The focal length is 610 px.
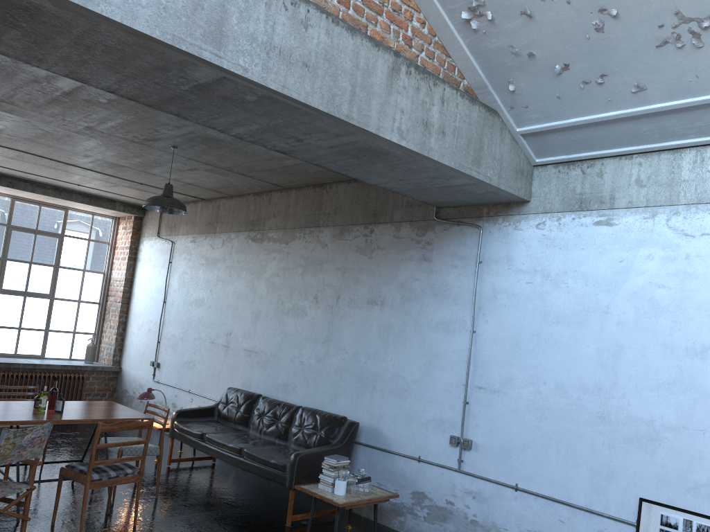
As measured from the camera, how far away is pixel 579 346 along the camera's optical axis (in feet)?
17.4

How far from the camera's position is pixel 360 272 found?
737 centimetres

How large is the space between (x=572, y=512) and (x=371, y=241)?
3.60m

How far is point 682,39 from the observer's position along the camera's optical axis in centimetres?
418

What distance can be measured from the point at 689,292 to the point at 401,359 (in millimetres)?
2976

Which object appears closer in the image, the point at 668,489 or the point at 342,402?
the point at 668,489

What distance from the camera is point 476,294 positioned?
6.15 metres

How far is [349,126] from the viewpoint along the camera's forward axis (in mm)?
4282

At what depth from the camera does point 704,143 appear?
15.8ft

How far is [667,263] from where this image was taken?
4907mm

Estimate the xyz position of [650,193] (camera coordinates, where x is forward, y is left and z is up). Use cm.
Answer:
(509, -244, 60)

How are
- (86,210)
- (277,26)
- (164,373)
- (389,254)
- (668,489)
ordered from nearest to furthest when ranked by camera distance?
(277,26) < (668,489) < (389,254) < (164,373) < (86,210)

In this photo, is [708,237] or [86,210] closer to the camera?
[708,237]

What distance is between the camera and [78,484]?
22.1 ft

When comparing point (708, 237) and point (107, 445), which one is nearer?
point (708, 237)

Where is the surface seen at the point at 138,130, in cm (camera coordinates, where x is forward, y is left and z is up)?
(666, 235, 147)

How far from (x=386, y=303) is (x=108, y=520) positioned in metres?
3.53

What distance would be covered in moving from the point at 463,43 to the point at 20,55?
3.21m

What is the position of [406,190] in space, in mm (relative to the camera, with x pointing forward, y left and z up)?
(5981, -502, 738)

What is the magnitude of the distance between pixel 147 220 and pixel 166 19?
352 inches

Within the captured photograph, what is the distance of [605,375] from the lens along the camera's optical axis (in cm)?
512

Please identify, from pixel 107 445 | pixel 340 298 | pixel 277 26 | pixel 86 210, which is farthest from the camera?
pixel 86 210

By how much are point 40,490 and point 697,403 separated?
20.5 feet
